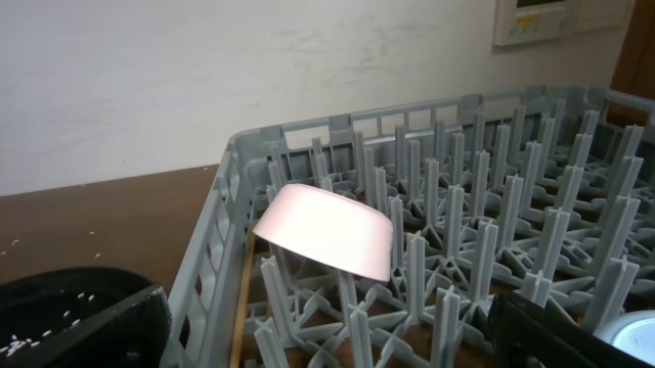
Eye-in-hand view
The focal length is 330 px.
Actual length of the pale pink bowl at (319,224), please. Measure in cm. 10.0 cm.
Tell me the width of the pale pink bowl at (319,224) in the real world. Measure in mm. 50 mm.
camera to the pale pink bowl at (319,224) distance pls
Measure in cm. 23.6 cm.
